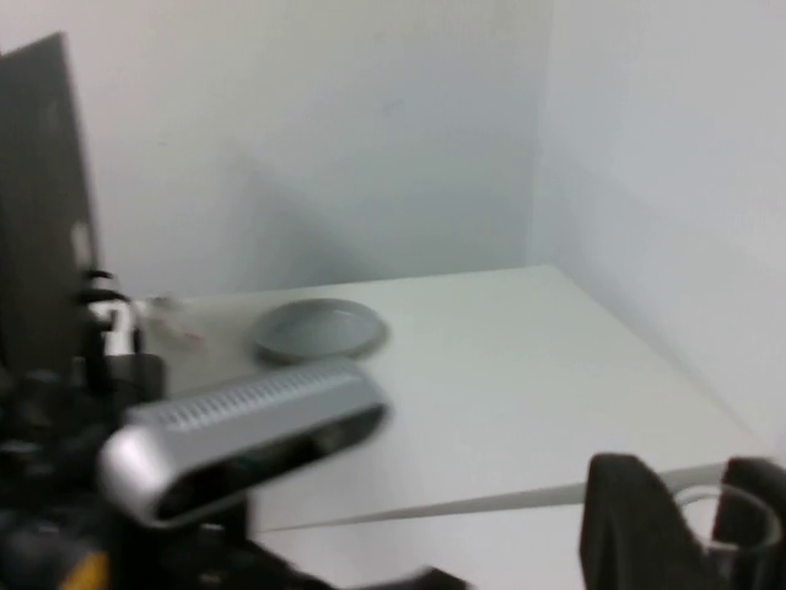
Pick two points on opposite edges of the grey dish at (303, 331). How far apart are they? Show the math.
True span ≈ 16.8 cm
Edge pixels: (252, 336), (384, 323)
Apparent span = √((384 - 252)² + (336 - 323)²) = 133 px
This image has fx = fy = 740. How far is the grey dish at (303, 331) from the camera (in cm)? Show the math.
Distance = focal length · true span / apparent span = 740 · 16.8 / 133 = 93.5 cm
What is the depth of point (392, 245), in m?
1.225
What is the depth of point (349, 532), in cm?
61.6
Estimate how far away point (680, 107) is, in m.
0.784
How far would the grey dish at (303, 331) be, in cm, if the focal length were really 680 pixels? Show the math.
Distance = focal length · true span / apparent span = 680 · 16.8 / 133 = 85.9 cm
